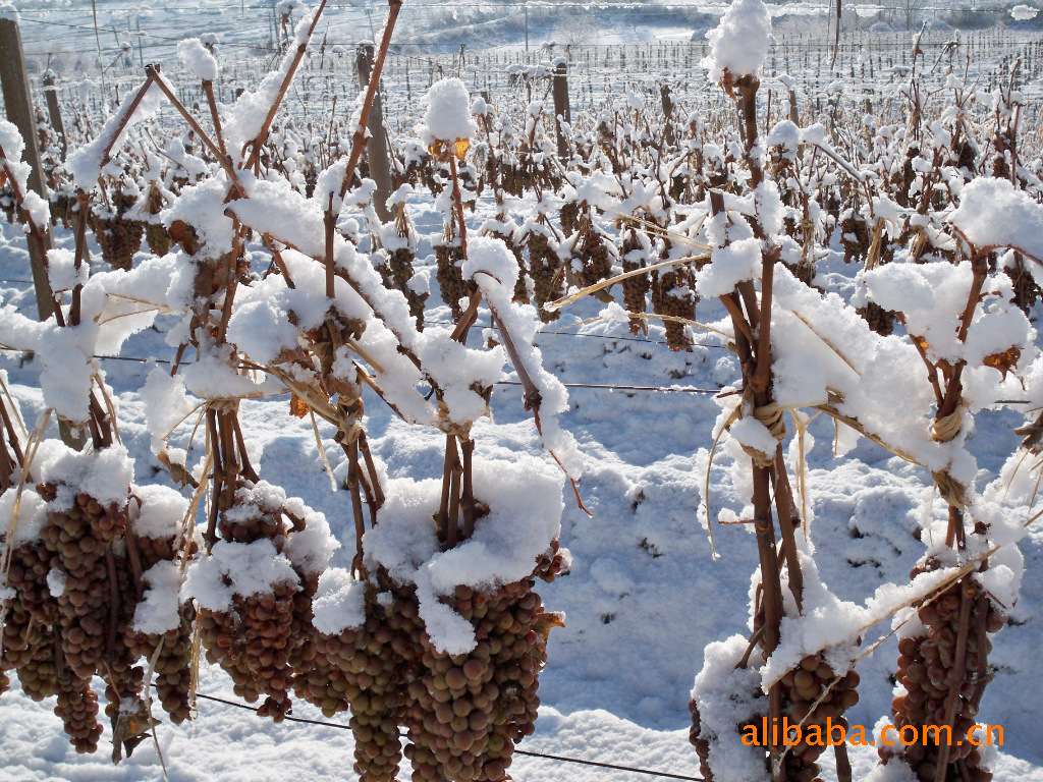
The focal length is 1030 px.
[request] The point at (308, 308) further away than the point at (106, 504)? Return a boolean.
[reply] False
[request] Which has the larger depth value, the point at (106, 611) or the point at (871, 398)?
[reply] point at (106, 611)
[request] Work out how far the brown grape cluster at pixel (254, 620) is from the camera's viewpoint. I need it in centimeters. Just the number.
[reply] 71.6
